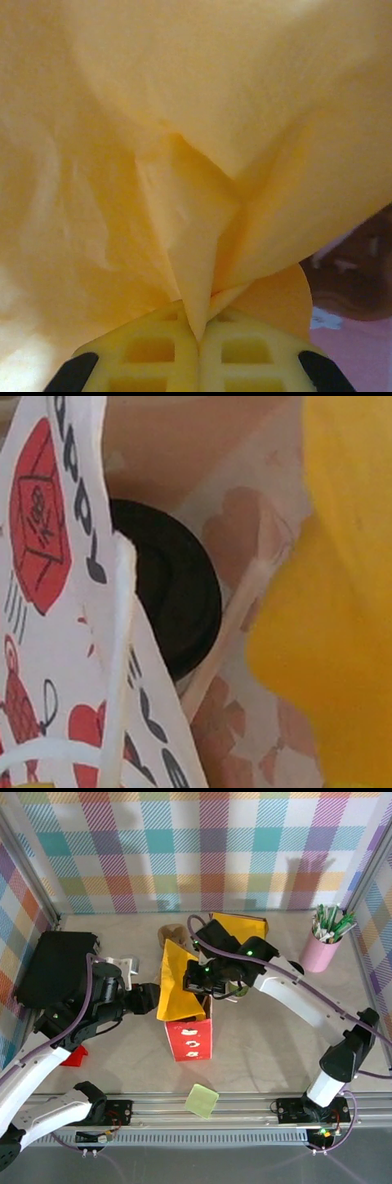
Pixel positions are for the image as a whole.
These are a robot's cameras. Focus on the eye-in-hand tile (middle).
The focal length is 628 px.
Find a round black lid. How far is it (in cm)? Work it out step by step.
Location: (161, 586)
Edge pixels: (145, 504), (206, 656)
Size in pixels = sqrt((206 - 145)^2 + (656 - 504)^2) = 164 px
Real size ≈ 7.5 cm
Depth = focal length * real size / size in pixels = 628 * 7.5 / 164 = 28.7 cm
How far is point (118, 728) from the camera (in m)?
0.098
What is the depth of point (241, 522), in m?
0.292
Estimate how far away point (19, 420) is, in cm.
19.3
